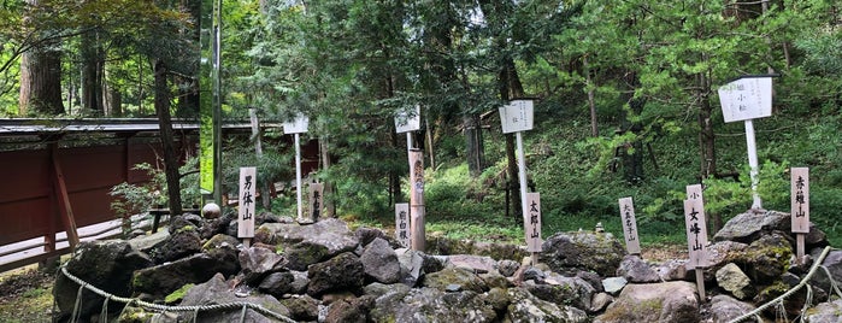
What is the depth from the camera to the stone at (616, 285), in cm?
538.7
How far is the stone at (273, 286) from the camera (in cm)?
456.6
